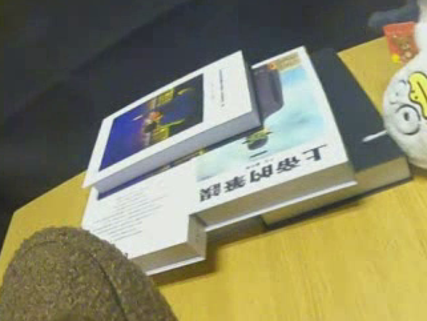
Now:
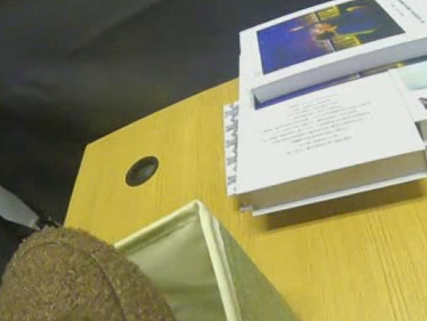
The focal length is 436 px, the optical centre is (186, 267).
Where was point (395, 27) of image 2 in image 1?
[200, 114]
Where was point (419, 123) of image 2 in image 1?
[194, 214]
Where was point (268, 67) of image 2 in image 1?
[104, 162]
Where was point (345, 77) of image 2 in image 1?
[158, 169]
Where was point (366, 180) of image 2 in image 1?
[153, 264]
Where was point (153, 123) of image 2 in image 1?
[56, 195]
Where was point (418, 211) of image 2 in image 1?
[206, 285]
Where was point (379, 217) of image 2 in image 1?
[176, 291]
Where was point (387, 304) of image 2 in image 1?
out of view
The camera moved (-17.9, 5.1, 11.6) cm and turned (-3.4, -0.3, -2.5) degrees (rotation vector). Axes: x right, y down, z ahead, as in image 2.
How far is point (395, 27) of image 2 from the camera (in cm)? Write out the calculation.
Same point in image 1: (200, 114)
Lens distortion: too large to triangulate
Depth ≈ 33.5 cm
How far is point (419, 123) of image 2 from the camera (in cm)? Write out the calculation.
Same point in image 1: (194, 214)
Lens distortion: too large to triangulate
Depth ≈ 30.4 cm
